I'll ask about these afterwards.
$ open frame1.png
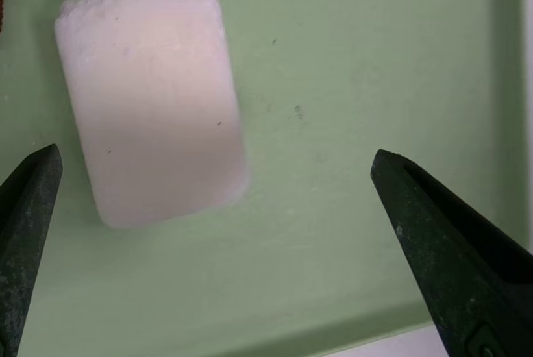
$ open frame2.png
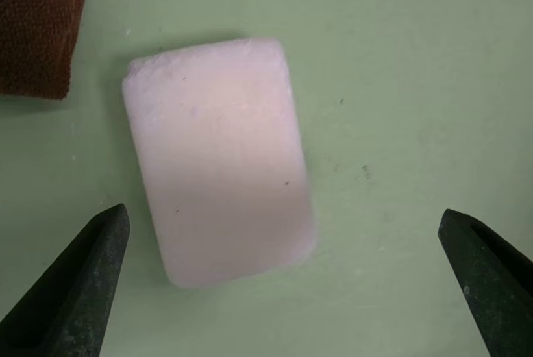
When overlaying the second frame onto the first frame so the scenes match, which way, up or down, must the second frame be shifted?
up
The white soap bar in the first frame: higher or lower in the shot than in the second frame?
higher
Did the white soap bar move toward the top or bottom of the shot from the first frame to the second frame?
bottom
